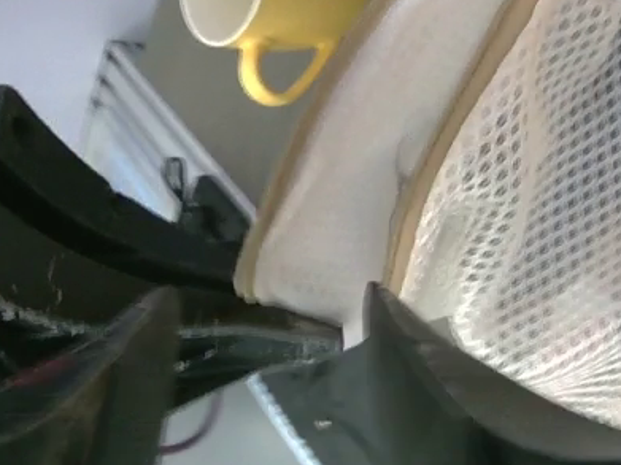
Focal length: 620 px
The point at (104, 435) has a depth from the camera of 82 mm.
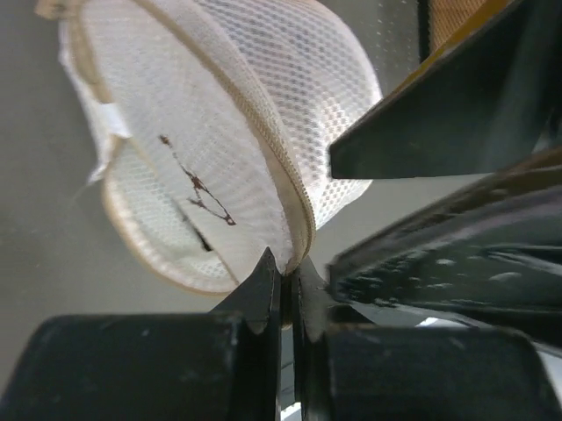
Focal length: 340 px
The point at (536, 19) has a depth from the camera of 80 mm.
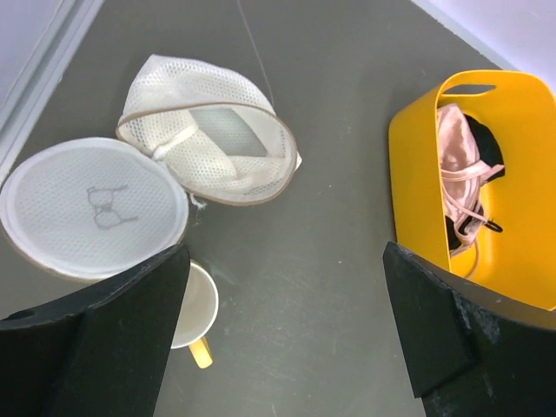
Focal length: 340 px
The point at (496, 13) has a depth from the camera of 525 mm.
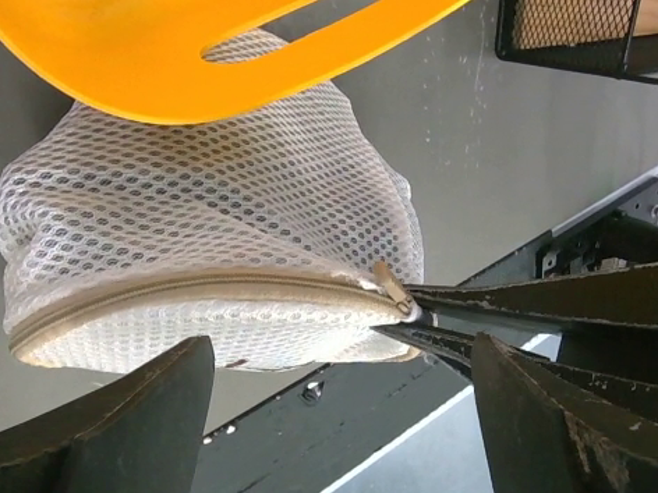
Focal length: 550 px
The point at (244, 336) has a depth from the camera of 192 mm.
